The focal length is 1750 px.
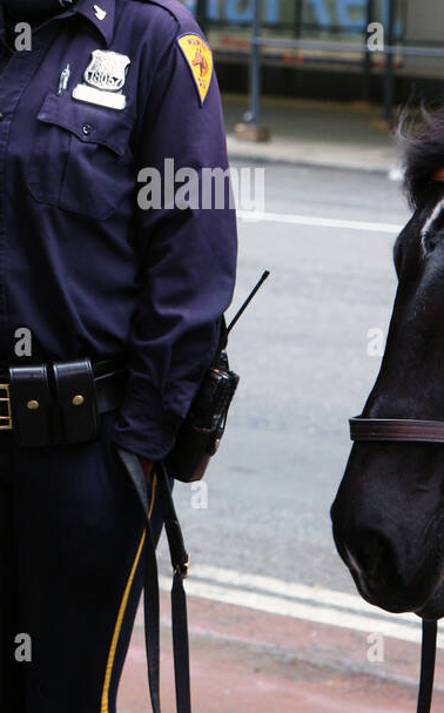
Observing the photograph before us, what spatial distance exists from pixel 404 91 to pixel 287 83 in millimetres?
3047

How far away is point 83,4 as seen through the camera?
282cm

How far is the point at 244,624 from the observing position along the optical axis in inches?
214

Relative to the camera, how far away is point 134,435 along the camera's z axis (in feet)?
9.18

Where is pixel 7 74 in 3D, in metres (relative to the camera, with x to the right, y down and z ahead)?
(-0.35, -0.46, 2.84)

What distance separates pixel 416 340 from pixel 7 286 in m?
0.66

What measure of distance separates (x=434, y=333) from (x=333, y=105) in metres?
21.9

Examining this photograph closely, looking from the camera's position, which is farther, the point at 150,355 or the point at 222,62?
the point at 222,62

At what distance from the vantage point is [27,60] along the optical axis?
284cm

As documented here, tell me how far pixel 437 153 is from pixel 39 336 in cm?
69

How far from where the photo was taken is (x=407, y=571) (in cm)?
254

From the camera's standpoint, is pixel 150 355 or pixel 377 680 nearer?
pixel 150 355

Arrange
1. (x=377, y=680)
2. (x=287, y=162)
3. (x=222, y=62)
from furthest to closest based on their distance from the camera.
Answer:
(x=222, y=62) > (x=287, y=162) > (x=377, y=680)

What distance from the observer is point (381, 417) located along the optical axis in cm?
258

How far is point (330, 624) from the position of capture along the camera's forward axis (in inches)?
215

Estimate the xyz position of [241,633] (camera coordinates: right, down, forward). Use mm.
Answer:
(58, 836, 5369)

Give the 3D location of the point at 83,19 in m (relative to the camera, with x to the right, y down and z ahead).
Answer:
(-0.22, -0.55, 2.83)

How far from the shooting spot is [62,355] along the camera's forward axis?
2796 millimetres

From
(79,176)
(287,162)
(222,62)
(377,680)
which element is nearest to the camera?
(79,176)

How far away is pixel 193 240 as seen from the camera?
2.79 m

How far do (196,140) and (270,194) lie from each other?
39.4 ft

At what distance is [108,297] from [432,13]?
1999 cm
